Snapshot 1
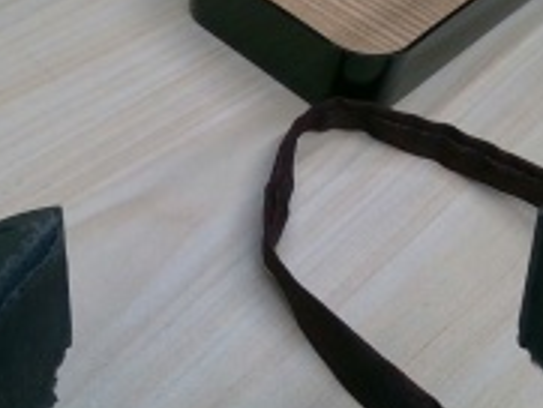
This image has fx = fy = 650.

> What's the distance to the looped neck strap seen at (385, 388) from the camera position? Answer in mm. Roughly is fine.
173 mm, roughly.
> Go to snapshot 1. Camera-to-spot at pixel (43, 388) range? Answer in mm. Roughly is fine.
I'd estimate 85 mm.
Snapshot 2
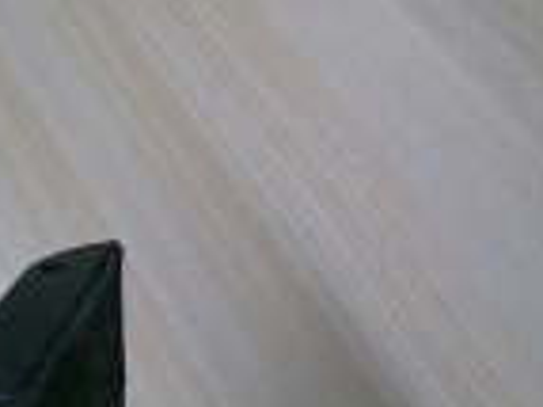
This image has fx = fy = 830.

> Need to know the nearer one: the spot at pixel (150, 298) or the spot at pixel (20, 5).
It looks like the spot at pixel (150, 298) is nearer.
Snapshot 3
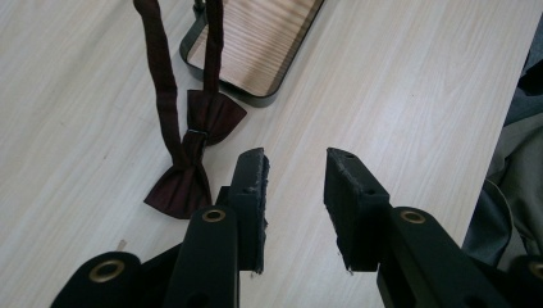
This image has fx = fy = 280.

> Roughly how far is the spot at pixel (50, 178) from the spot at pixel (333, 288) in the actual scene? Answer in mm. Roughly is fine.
Somewhere around 277 mm.
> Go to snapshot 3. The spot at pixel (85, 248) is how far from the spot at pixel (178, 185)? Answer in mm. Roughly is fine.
Straight line: 100 mm.
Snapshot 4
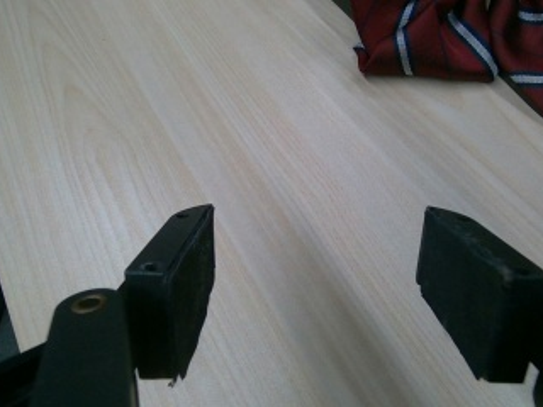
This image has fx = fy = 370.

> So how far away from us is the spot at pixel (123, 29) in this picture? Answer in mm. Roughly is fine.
Looks like 232 mm.
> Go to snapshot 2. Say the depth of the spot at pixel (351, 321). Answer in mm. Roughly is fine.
About 165 mm.
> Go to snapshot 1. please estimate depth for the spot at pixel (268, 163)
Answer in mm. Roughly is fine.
220 mm or so.
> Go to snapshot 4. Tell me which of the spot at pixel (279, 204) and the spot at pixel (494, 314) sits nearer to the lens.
The closer one is the spot at pixel (494, 314).
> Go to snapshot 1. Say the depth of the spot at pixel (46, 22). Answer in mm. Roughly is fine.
Its depth is about 249 mm.
